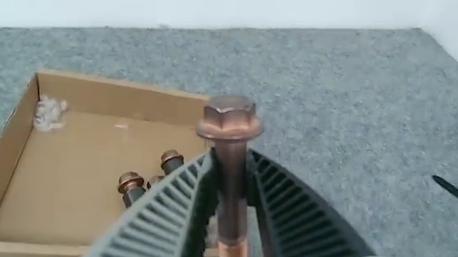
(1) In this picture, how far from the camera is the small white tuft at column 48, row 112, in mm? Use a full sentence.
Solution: Along the camera's viewing axis, the small white tuft at column 48, row 112 is 313 mm out.
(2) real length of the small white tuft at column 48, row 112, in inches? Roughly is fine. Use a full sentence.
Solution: Physically, the small white tuft at column 48, row 112 is about 1 in in length.
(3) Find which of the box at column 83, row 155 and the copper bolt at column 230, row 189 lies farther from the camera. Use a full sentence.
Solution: Checking the box at column 83, row 155 against the copper bolt at column 230, row 189, the farther from the camera turns out to be the box.
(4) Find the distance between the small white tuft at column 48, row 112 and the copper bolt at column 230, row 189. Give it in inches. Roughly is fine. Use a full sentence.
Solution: The Euclidean distance from the small white tuft at column 48, row 112 to the copper bolt at column 230, row 189 measures 10 in.
